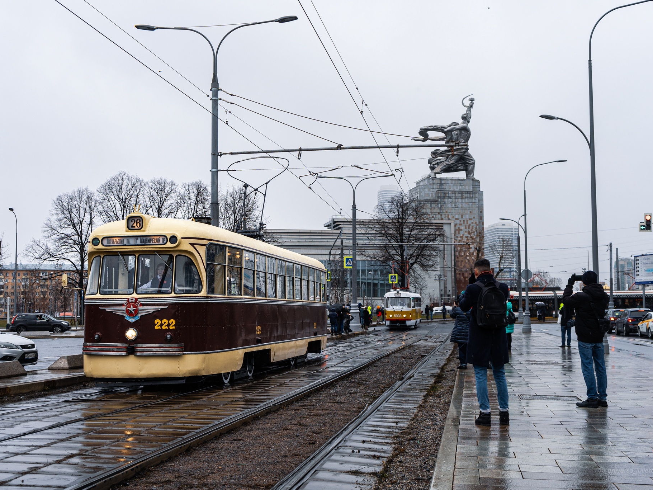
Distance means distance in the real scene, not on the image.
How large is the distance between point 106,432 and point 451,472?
431cm

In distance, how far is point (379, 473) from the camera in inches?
253

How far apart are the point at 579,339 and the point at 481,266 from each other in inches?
87.7

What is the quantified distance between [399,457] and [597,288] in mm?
4048

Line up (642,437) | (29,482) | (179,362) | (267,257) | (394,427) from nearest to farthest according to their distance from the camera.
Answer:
(29,482) → (642,437) → (394,427) → (179,362) → (267,257)

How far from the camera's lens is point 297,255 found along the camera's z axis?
18.2 metres

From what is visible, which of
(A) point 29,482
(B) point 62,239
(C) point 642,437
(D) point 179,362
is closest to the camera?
(A) point 29,482

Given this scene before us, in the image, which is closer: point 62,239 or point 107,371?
point 107,371

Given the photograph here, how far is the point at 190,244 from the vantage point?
11.8m

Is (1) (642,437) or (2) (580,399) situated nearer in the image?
(1) (642,437)

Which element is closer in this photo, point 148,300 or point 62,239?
point 148,300

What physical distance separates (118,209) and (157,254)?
44.2 metres

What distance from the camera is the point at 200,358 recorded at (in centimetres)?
1174

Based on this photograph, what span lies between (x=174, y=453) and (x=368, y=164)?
22556mm

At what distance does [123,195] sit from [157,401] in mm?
45356

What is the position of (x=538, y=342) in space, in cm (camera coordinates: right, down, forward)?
(849, 389, 2837)

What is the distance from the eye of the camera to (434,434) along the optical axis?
331 inches

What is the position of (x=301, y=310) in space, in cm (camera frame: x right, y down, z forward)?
(-64, 170, 1832)

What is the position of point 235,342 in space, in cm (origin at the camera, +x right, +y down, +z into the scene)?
(-171, 181, 1313)

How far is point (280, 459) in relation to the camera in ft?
22.7

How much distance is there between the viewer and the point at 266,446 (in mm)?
7583

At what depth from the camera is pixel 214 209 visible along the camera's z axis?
60.1 ft

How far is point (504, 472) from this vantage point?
5.67 metres
